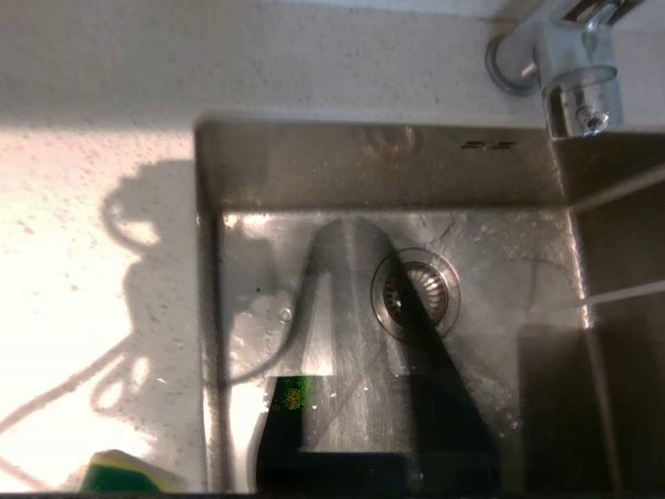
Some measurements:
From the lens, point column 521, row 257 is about 60.4 cm away.
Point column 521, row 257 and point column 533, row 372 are 14.9 cm apart.
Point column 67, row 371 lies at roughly 25.3 cm from the camera.
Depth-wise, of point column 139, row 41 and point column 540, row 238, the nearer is point column 139, row 41.
